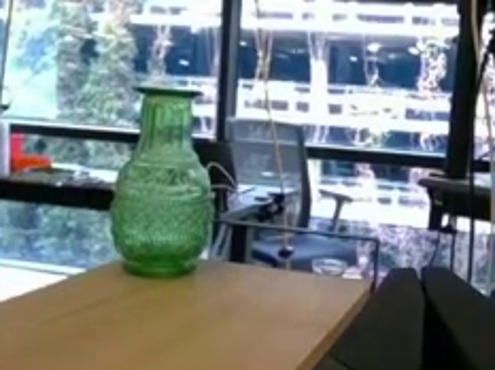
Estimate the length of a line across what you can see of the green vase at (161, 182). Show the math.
True size ≈ 6.4 cm
Opposite edges: (117, 182), (209, 182)
Size in the image = 209 - 117 = 92 px
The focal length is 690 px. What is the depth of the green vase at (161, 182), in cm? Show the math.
Distance = focal length * true size / size in the image = 690 * 6.4 / 92 = 48.0 cm
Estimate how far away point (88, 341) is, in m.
0.358
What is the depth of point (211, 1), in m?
3.285
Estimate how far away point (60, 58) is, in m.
3.440
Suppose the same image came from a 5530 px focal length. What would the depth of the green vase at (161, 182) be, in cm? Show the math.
Distance = focal length * true size / size in the image = 5530 * 6.4 / 92 = 384.7 cm
